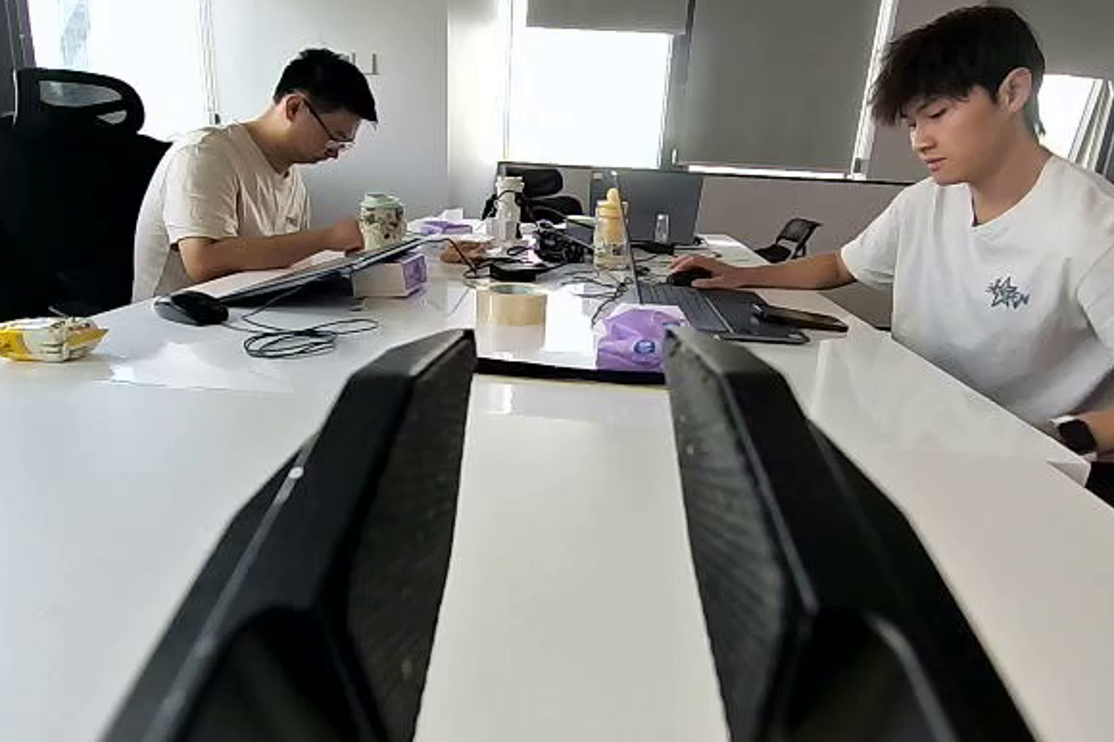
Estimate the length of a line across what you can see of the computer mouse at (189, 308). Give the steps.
True span ≈ 9.9 cm
Edges: (154, 308), (227, 308)
Span in pixels = 227 - 154 = 73 px
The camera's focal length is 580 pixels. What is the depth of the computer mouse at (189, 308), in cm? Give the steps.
Distance = focal length * true span / span in pixels = 580 * 9.9 / 73 = 78.7 cm
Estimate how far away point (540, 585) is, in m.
0.344
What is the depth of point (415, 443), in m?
0.071
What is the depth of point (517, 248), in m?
1.370
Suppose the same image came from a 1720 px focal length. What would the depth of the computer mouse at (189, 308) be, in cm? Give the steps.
Distance = focal length * true span / span in pixels = 1720 * 9.9 / 73 = 233.3 cm
